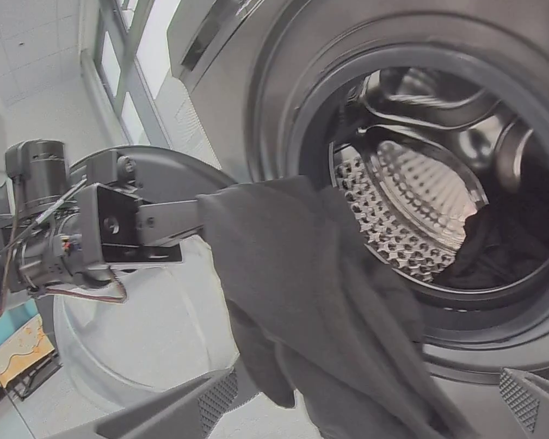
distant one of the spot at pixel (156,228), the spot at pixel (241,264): the spot at pixel (156,228)
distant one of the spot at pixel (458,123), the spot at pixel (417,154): the spot at pixel (417,154)
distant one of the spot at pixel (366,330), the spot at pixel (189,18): the spot at pixel (189,18)
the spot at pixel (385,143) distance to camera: 545 mm
